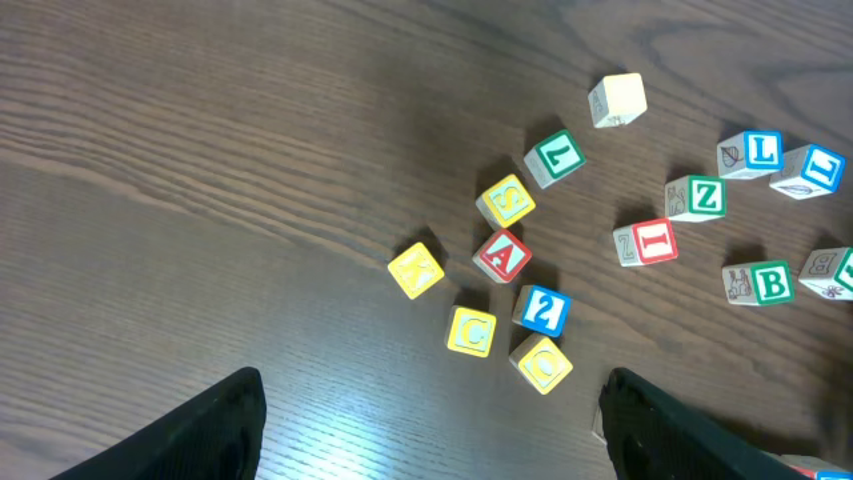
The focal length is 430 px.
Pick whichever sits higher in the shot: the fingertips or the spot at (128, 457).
the fingertips
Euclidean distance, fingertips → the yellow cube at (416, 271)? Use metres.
0.212
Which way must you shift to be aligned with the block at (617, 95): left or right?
right
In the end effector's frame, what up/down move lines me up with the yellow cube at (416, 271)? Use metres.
down by 0.082
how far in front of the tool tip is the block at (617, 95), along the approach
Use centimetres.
27.1
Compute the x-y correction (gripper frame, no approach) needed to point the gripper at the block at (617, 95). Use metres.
right by 0.143, then up by 0.027
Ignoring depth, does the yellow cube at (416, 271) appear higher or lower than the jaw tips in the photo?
higher
